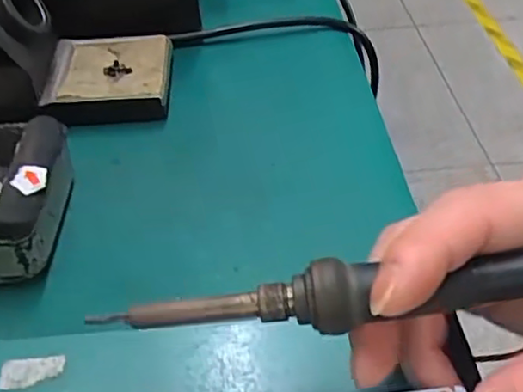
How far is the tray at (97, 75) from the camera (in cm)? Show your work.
Edge pixels: (45, 85), (170, 80)
Physical size ≈ 7.4 cm
Size in pixels = √((170 - 45)² + (85 - 80)²) = 125 px
Focal length ≈ 650 px
Distance from the camera = focal length × physical size / size in pixels = 650 × 7.4 / 125 = 38.5 cm
